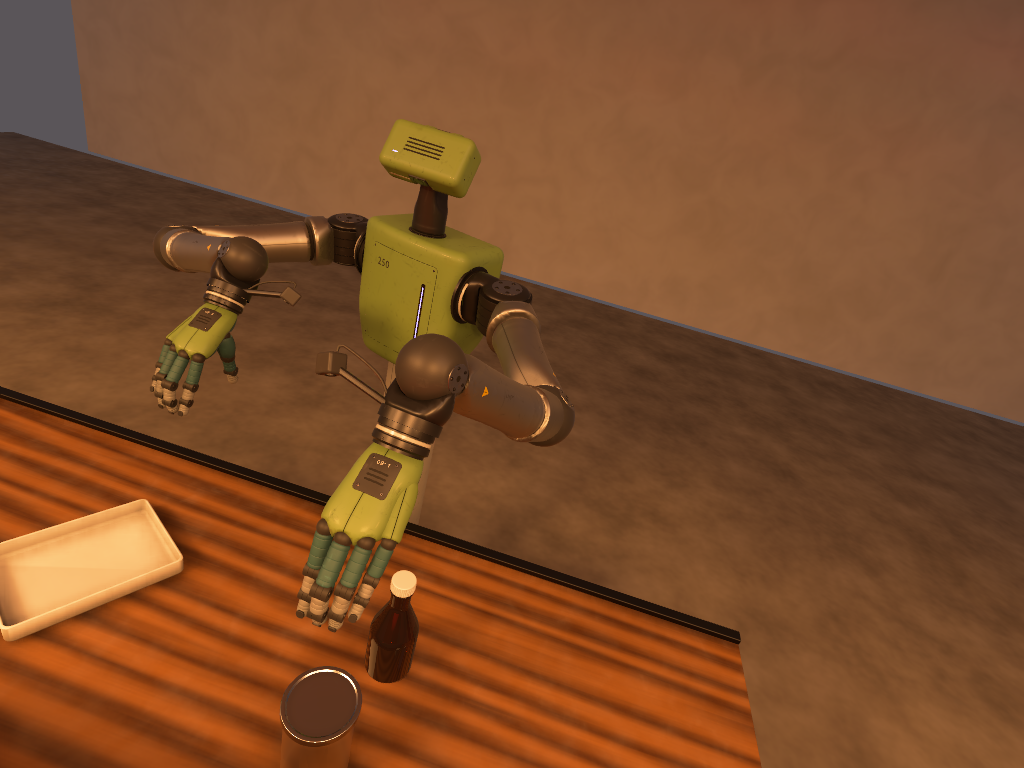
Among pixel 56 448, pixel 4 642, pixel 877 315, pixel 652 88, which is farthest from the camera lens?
pixel 877 315

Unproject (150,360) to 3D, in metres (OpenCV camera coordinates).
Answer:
(-1.863, -0.121, 2.879)

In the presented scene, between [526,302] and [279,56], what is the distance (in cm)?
547.6

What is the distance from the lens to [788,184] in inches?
189.20

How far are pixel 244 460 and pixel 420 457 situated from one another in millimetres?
2142

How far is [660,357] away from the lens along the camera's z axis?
4572 millimetres

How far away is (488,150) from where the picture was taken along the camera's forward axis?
5.182 meters

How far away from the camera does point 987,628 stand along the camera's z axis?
2.553 meters

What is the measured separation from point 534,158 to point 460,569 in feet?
15.633

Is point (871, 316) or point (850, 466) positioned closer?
point (850, 466)

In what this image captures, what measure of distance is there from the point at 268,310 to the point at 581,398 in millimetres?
2136

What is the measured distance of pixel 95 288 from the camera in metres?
3.407

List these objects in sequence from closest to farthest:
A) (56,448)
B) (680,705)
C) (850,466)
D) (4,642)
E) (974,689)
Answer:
(4,642) < (680,705) < (56,448) < (974,689) < (850,466)

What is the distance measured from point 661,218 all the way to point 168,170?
201.70 inches

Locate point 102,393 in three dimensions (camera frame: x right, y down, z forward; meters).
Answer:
(-1.879, 0.044, 2.564)

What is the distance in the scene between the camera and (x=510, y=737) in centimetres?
78.9

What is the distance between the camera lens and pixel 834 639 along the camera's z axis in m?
2.274

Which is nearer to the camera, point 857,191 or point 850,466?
point 850,466

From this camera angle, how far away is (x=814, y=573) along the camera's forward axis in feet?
8.568

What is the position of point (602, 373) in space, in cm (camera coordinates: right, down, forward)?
(65.3, -7.6, 403.2)

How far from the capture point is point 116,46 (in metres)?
5.471

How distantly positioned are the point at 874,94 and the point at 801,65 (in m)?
0.617

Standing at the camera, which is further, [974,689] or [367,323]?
[974,689]
